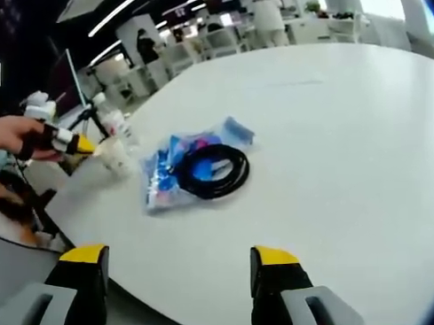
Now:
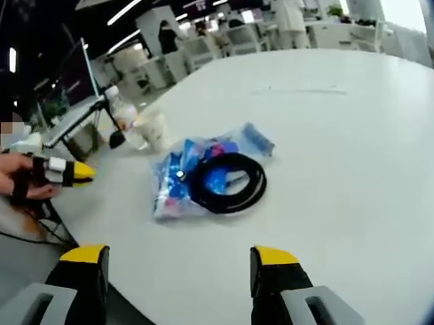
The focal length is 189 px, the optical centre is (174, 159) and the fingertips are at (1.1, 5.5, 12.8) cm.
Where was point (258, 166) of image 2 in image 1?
[241, 154]
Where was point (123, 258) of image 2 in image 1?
[122, 250]
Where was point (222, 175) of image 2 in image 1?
[208, 165]
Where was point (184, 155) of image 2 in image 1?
[170, 151]
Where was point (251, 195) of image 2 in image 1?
[236, 179]
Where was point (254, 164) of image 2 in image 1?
[236, 152]
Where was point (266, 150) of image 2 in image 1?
[247, 138]
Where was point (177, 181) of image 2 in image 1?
[165, 174]
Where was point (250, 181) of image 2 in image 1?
[234, 167]
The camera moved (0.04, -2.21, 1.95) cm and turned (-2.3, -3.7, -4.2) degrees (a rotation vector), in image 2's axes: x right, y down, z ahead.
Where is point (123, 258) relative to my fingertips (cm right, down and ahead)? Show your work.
In image 1: (122, 250)
Lens distortion: too large to triangulate
Depth ~ 24.4 cm
Right of the camera ~ -7.5 cm
Down from the camera ~ 14.7 cm
From the fingertips = (right, down, depth) - fingertips = (-7.5, 14.7, 24.4) - (1.1, 5.5, 12.8) = (-8.6, 9.2, 11.6) cm
Between the fingers? no
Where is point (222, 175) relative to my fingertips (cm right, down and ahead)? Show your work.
In image 1: (208, 165)
Lens distortion: small
Corrected for the turn = (208, 165) rotated by (2.3, 3.7, 4.2) degrees = (220, 160)
Shift in y = 160 - 175 = -15 px
Pixels from centre = 160 - 159 = 1 px
Depth = (focal length * move down - pixels from centre * move ahead) / shift = (189 * (-2.21) - 1 * 1.95) / (-15) = (-417.69 - 1.95) / (-15) = -419.64 / (-15) = 28.0 cm
Right of the camera ~ 7.2 cm
Down from the camera ~ 2.5 cm
From the fingertips = (right, down, depth) - fingertips = (7.2, 2.5, 28.0) - (1.1, 5.5, 12.8) = (6.1, -3.0, 15.2) cm
Between the fingers? no
